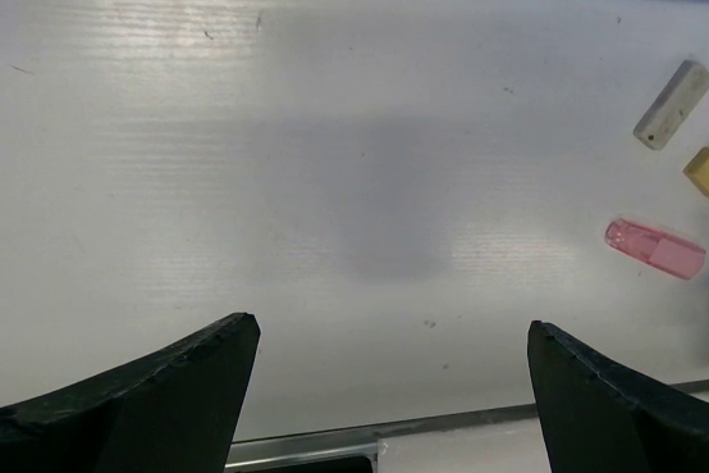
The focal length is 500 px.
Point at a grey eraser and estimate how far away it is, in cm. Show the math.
Pixel: (693, 81)
Endpoints: (645, 142), (702, 67)
Apparent size = sqrt((702 - 645)^2 + (142 - 67)^2) = 94 px
Real size ≈ 5.6 cm
Depth = focal length * real size / apparent size = 500 * 5.6 / 94 = 29.8 cm
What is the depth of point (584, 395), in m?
0.101
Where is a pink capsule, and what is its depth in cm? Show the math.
Pixel: (675, 255)
Endpoints: (648, 263), (661, 231)
Apparent size = sqrt((661 - 648)^2 + (263 - 231)^2) = 35 px
Real size ≈ 2.4 cm
Depth = focal length * real size / apparent size = 500 * 2.4 / 35 = 34.3 cm
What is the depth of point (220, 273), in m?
0.303
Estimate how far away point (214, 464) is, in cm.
12.1
